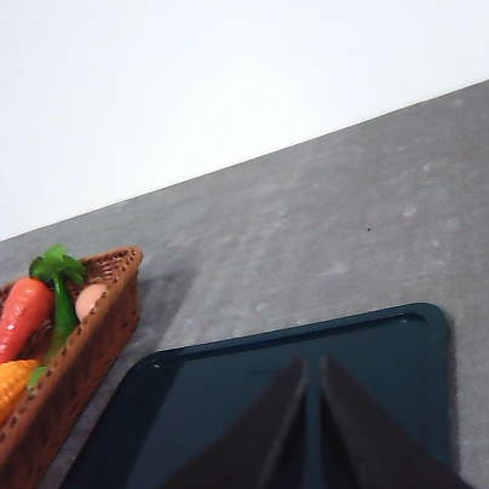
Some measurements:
Query: If the black tray @ column 396, row 351 were pushed directly toward the centre of the photo, which way would it move in the image, left or right?
1. left
2. right
Result: 1.
Query: To move the black tray @ column 396, row 351 toward the middle of the image, do I slide it left or right?
1. left
2. right
Result: 1.
